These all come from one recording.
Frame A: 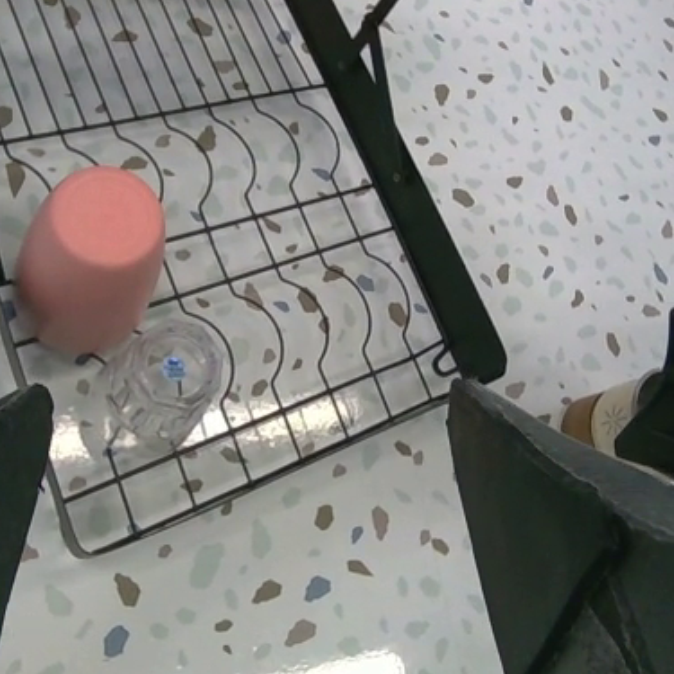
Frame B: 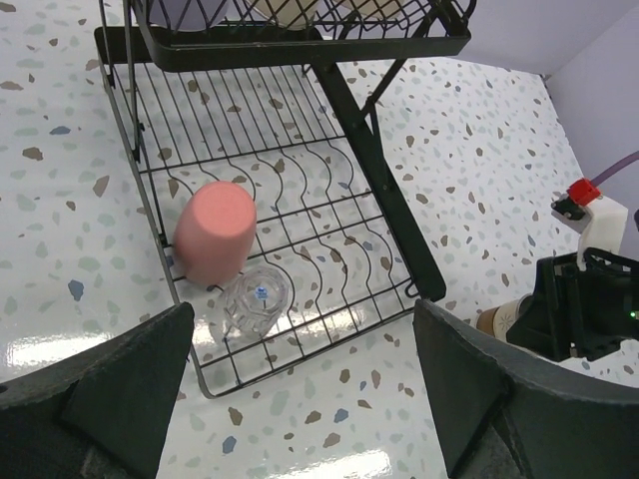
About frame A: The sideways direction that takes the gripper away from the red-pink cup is right.
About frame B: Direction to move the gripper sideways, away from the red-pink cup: right.
